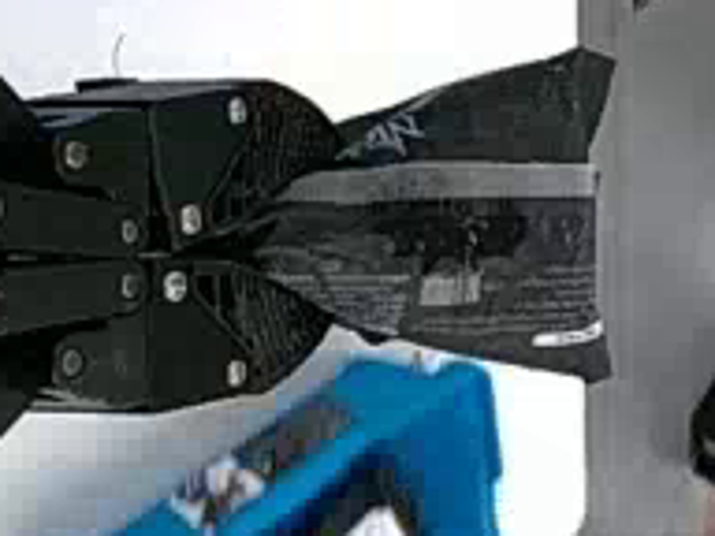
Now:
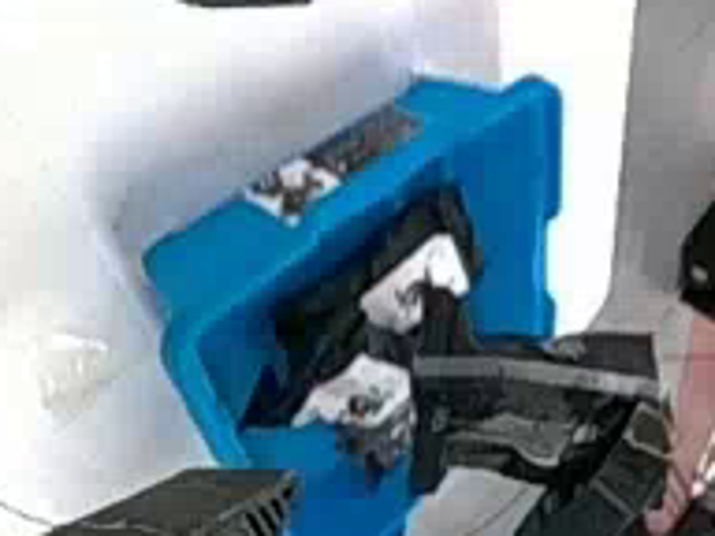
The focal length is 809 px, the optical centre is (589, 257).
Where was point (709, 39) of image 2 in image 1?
[701, 216]
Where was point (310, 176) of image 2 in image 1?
[235, 479]
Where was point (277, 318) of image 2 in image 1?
out of view
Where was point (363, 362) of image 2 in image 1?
out of view
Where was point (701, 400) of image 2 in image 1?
out of view
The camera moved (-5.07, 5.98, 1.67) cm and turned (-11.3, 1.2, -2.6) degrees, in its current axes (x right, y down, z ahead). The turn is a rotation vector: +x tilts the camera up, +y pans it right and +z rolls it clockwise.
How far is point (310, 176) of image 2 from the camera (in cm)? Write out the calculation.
Same point in image 1: (235, 479)
Lens distortion: small
Without the rotation = (235, 479) rotated by (11.3, -1.2, 2.6) degrees = (220, 299)
Shift in y = 299 − 176 = 123 px
Pixels from centre = 299 − 257 = 42 px
Depth = (focal length × move down − pixels from centre × move ahead) / shift = (809 × 5.98 − 42 × 1.67) / 123 = (4837.82 − 70.14) / 123 = 4767.68 / 123 = 38.8 cm
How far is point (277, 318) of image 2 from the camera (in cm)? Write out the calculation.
Same point in image 1: out of view, so can't triangulate
Estimated depth ≈ 43.8 cm
